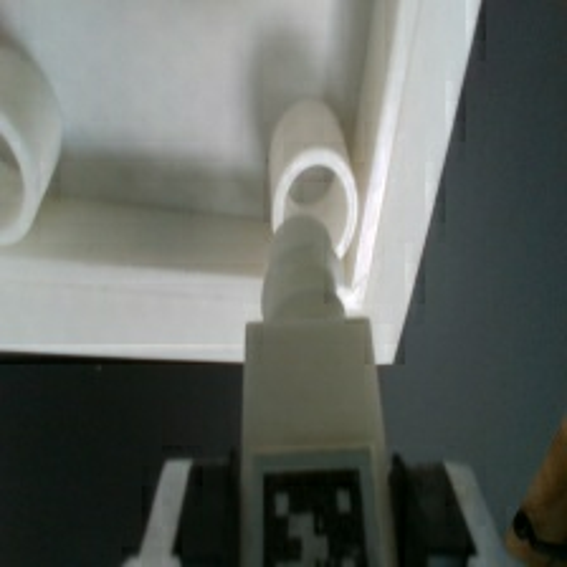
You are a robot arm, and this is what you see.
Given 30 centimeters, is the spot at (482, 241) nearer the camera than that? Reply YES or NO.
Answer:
YES
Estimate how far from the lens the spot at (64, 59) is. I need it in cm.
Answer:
The depth is 14.7 centimeters.
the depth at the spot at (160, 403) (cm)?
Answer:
The camera is 21.6 centimeters from the spot at (160, 403).
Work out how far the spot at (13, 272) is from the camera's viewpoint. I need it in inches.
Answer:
Close to 5.8 inches.
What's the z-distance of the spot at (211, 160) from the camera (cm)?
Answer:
Somewhere near 16.7 centimeters.
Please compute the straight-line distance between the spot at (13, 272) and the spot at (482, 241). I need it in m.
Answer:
That's roughly 0.206 meters.
